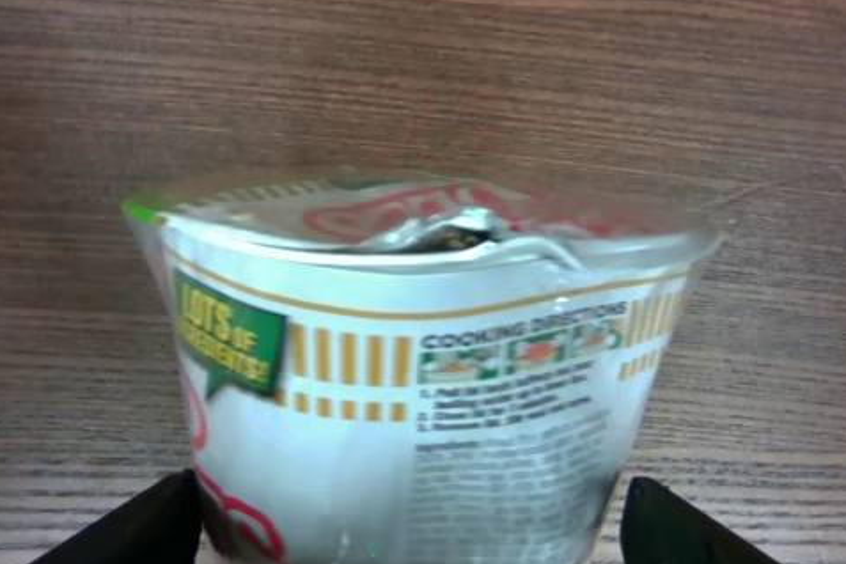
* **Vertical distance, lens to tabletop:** 6.0 inches.
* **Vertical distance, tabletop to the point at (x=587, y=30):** 0.0 inches.
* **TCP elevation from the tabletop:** 2.5 inches.
